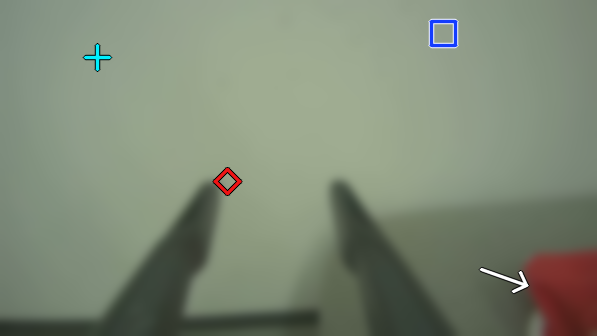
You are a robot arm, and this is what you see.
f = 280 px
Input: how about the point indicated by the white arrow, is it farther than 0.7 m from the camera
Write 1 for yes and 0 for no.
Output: 0
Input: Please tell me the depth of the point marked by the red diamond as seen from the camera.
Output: 0.448 m
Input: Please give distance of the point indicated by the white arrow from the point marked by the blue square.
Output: 0.300 m
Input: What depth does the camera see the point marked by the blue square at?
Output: 0.365 m
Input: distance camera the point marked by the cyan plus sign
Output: 0.362 m
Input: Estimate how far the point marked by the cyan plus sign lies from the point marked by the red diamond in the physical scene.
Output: 0.242 m
